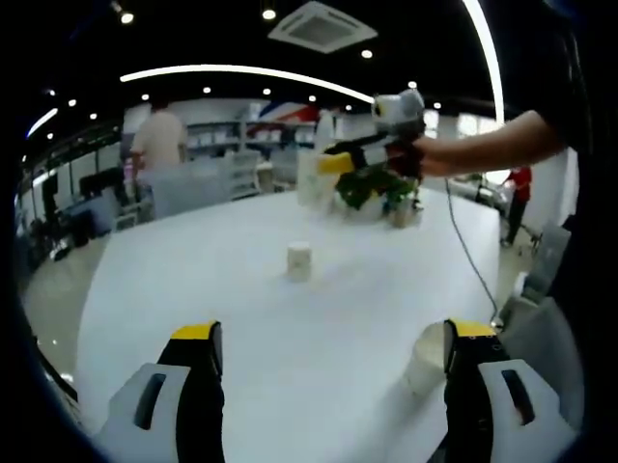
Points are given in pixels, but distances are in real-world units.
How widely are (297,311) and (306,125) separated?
580.1 cm

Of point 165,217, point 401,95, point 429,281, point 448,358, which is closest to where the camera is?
point 448,358

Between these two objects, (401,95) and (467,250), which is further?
(467,250)

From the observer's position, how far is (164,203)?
78.2 cm

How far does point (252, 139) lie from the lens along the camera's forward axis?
4516mm

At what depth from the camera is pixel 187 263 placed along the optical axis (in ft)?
1.526

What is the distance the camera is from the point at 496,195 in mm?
2111

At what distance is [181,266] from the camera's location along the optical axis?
17.66 inches

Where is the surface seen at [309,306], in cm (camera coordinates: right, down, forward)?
(-3.5, 13.6, 37.8)

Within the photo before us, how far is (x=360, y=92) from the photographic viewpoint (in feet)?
13.595

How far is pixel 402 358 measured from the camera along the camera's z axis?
267 mm

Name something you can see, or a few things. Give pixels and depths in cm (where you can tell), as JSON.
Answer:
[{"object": "small paper cup", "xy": [298, 262], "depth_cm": 42.7}, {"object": "held cup", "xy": [310, 177], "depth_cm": 30.1}, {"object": "white table", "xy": [193, 288], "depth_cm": 38.1}, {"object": "cable", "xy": [467, 255]}, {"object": "potted green plant", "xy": [376, 187], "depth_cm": 73.7}, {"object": "person", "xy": [159, 146]}]

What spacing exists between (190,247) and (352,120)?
6.447 meters

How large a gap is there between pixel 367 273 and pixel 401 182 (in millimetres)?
408

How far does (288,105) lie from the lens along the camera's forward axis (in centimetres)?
481.5

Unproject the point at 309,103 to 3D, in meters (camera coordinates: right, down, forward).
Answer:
(-0.531, -3.887, 5.150)

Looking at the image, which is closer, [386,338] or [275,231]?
[386,338]

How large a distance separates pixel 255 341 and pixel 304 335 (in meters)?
0.083
